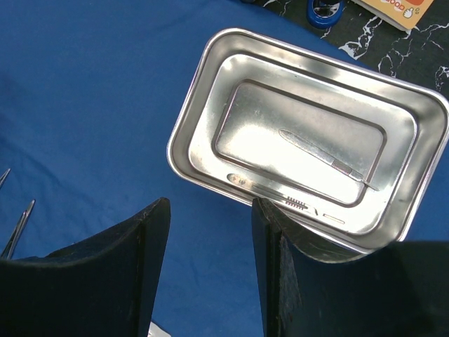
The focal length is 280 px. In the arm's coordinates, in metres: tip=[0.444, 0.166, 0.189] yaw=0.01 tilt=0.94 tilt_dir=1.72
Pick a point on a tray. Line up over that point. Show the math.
Tray: pixel (281, 123)
Spot straight below the gripper: (237, 193)
Gap right in the image ~ 0.046 m
Gap up in the image ~ 0.077 m
Image right, in the arm's axes = (cos(yaw), sin(yaw)) = (cos(0.01), sin(0.01)) = (1.000, 0.010)
Image up, in the arm's axes = (-sin(yaw), cos(yaw)) = (-0.010, 1.000)
Move = gap right * image right + gap up * image up = 0.046 * (1.000, 0.010) + 0.077 * (-0.010, 1.000) = (0.045, 0.077) m
Goal = tip + move = (0.444, 0.166) + (0.045, 0.077) = (0.489, 0.243) m
Length of the move = sqrt(0.045**2 + 0.077**2) = 0.089 m
Lined up before moving (within 0.02 m)? 0.089 >= 0.02, so no
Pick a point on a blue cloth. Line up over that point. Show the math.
Blue cloth: pixel (97, 73)
Spot straight below the gripper: (237, 193)
Gap right in the image ~ -0.177 m
Gap up in the image ~ 0.145 m
Image right, in the arm's axes = (cos(yaw), sin(yaw)) = (cos(0.01), sin(0.01)) = (1.000, 0.010)
Image up, in the arm's axes = (-sin(yaw), cos(yaw)) = (-0.010, 1.000)
Move = gap right * image right + gap up * image up = -0.177 * (1.000, 0.010) + 0.145 * (-0.010, 1.000) = (-0.178, 0.143) m
Goal = tip + move = (0.444, 0.166) + (-0.178, 0.143) = (0.266, 0.309) m
Length of the move = sqrt((-0.178)**2 + 0.143**2) = 0.228 m
Lined up before moving (within 0.02 m)? 0.228 >= 0.02, so no
